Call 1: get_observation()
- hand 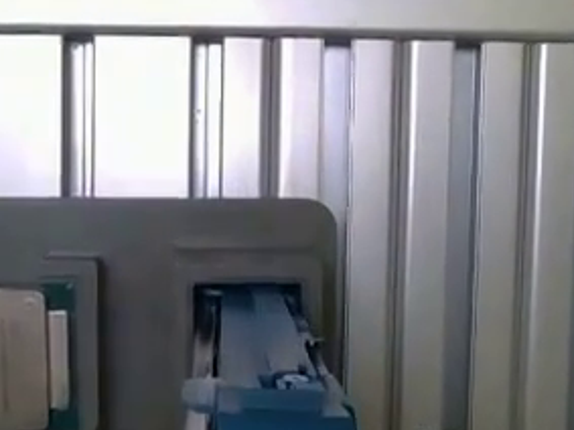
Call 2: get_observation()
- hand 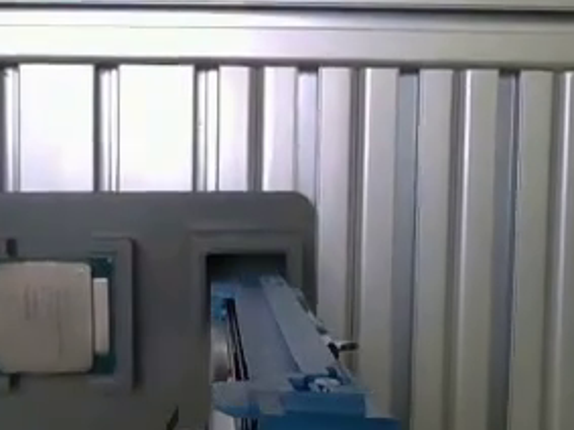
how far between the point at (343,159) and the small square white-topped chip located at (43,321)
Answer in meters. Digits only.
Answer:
0.133
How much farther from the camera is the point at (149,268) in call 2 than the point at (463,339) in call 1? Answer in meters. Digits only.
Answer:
0.050
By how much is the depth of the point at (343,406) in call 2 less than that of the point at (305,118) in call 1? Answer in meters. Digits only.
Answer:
0.126
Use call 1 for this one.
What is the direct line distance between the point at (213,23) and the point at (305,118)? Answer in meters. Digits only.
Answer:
0.041
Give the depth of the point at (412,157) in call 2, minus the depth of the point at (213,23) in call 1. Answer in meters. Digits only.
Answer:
0.083
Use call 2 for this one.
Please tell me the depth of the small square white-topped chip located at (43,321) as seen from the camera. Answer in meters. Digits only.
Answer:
0.293
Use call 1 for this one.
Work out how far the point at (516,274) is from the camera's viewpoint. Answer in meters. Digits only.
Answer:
0.260
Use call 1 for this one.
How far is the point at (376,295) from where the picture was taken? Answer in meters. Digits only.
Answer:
0.255
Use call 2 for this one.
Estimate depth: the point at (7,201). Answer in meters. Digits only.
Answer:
0.302
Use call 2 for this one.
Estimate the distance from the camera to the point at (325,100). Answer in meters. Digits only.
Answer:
0.323
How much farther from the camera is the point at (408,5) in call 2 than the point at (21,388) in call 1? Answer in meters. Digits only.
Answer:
0.102
